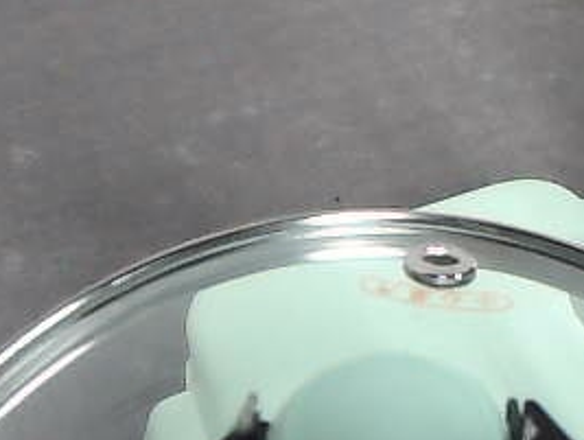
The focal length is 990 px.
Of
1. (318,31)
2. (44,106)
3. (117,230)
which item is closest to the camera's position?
(117,230)

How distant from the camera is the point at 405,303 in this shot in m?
0.183

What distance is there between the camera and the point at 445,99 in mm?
554

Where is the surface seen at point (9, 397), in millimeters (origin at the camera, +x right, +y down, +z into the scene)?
(-47, 30, 172)

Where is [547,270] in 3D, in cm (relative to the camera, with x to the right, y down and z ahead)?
(4.9, 1.0, 18.6)

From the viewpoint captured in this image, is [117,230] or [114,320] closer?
[114,320]

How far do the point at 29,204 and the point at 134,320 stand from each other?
13.59 inches

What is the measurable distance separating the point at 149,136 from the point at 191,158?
0.092ft

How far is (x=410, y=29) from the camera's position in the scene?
1.952 ft

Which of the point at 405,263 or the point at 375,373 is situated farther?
the point at 405,263

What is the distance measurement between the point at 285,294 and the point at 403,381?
0.070m

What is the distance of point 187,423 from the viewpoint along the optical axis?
0.582 feet

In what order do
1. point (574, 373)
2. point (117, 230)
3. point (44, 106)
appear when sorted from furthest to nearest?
1. point (44, 106)
2. point (117, 230)
3. point (574, 373)

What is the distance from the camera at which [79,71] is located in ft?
1.896

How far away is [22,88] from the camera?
1.867ft

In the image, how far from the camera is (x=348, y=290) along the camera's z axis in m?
0.186

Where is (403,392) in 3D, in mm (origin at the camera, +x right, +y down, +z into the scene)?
(13, 20, 116)

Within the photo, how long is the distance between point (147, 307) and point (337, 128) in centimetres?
36.7

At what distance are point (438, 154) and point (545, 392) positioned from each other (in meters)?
0.364

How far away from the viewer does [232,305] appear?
0.608ft

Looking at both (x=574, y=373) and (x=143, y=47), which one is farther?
(x=143, y=47)

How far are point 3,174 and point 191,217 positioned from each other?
0.336 ft

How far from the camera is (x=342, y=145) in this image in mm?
533
